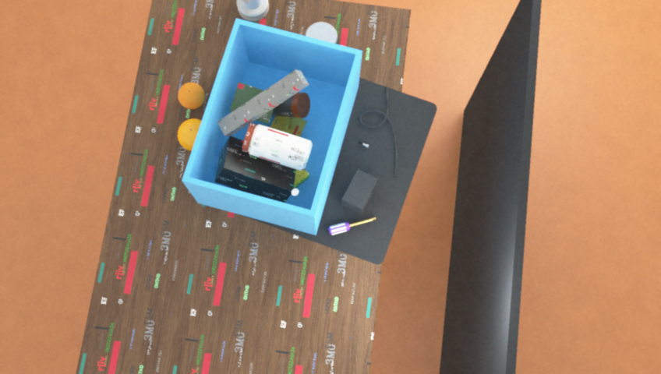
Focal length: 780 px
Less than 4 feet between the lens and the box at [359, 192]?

No

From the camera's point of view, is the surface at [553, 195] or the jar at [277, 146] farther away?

The surface at [553, 195]

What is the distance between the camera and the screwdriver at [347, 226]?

~6.1 feet

